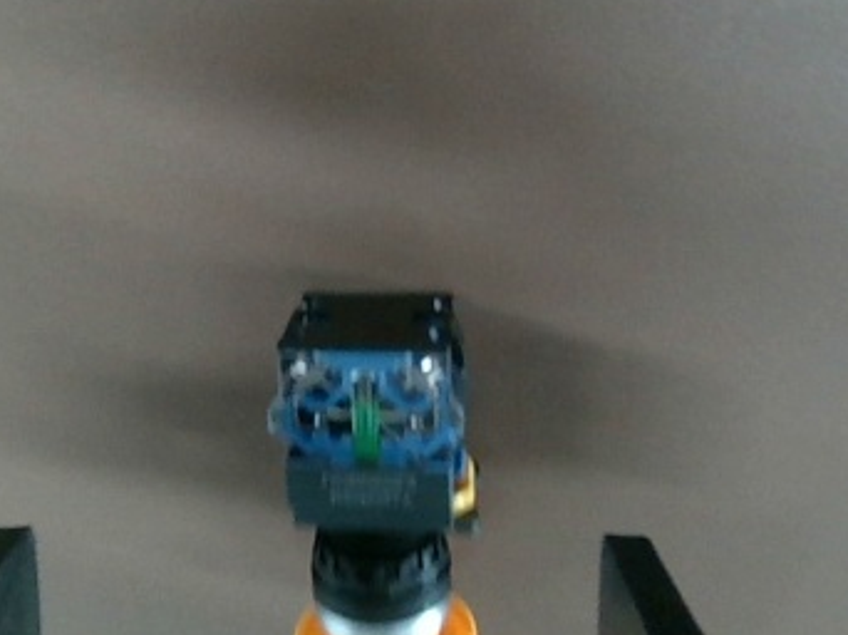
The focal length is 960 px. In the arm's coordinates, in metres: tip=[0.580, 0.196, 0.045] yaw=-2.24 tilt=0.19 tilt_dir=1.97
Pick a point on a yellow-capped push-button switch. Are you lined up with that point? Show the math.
Yellow-capped push-button switch: pixel (370, 465)
Going straight down, the gripper lands at: (341, 493)
Offset right in the picture ≈ 0.006 m
Offset up in the picture ≈ 0.006 m
Picture right, in the arm's axes = (cos(yaw), sin(yaw)) = (cos(-2.24), sin(-2.24)) = (-0.620, -0.784)
Picture up, in the arm's axes = (-sin(yaw), cos(yaw)) = (0.784, -0.620)
Move = offset right * picture right + offset up * picture up = 0.006 * (-0.620, -0.784) + 0.006 * (0.784, -0.620) = (0.001, -0.008) m
Goal = tip + move = (0.580, 0.196) + (0.001, -0.008) = (0.581, 0.188) m
Distance to move = sqrt(0.001^2 + (-0.008)^2) = 0.008 m
Lined up (within 0.02 m)? 0.008 < 0.02, so yes
